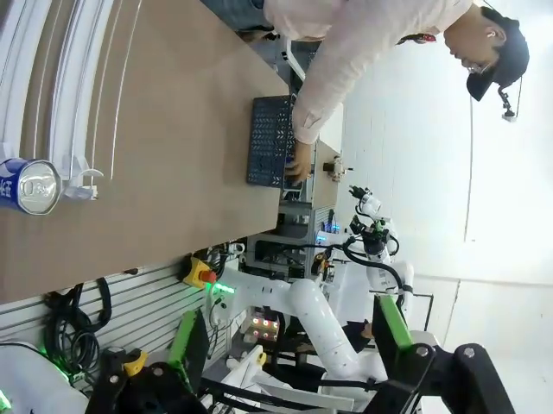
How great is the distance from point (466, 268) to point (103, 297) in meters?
4.274

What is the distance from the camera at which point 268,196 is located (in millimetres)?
1168

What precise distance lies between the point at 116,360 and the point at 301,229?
2.452 metres

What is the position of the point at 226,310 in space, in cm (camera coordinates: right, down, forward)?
(-18.5, 35.9, 110.2)

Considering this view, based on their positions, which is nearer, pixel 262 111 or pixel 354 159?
pixel 262 111

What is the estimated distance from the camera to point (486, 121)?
11.574ft

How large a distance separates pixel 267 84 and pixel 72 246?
0.844 metres

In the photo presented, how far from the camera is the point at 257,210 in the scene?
107.9cm

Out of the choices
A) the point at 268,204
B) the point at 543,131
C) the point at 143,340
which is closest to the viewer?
the point at 143,340

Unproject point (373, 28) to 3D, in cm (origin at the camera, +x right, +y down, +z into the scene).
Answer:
(20.9, -39.9, 57.6)

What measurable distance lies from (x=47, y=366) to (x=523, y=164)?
15.915 feet

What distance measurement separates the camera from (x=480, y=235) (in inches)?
141.25

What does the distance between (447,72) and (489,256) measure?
2.660 m

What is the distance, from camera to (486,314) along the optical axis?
11.535ft

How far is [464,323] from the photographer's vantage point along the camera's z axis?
11.945ft

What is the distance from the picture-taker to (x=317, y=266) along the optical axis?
2.850 meters

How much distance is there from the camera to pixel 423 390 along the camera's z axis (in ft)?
0.314

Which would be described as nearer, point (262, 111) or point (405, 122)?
point (262, 111)

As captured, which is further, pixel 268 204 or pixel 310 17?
pixel 268 204

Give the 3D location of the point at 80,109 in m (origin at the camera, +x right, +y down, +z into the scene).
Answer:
(-0.289, -0.152, 0.381)

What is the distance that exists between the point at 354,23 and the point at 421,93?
4.015 meters

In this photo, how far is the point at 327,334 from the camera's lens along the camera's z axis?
918 millimetres

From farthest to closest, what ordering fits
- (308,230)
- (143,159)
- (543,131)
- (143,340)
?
(543,131) → (308,230) → (143,340) → (143,159)
